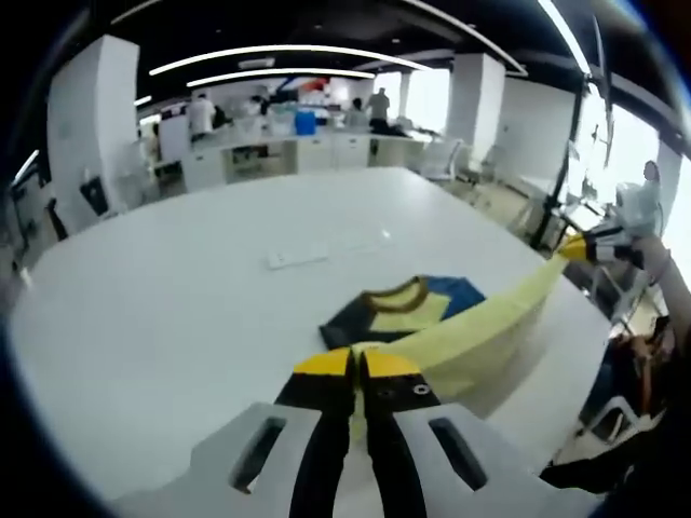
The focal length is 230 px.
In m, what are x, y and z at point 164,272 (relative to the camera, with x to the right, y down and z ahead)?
(-0.441, 0.045, 0.398)

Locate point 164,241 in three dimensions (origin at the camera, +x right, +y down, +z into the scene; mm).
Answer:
(-547, -35, 494)

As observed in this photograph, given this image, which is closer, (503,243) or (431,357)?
(431,357)

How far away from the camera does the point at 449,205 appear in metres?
0.79

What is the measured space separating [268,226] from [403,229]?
1.193ft

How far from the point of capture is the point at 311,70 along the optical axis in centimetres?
469.9

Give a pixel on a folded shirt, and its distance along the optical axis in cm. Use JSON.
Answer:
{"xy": [405, 308], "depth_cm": 38.1}

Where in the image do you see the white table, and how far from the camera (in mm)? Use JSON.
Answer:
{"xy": [162, 313], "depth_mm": 312}

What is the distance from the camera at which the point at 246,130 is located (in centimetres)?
175.6

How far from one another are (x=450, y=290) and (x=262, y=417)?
1.399ft

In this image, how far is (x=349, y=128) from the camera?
108.79 inches

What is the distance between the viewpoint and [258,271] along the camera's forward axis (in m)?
0.44

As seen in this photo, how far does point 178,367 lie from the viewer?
0.789ft

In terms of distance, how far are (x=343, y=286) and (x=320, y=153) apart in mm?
2067

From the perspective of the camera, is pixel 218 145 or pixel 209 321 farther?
pixel 218 145

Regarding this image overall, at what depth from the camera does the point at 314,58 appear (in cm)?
428.0

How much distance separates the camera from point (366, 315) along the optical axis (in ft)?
1.19

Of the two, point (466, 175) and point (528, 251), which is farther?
point (466, 175)

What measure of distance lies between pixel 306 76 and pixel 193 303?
21.826 feet
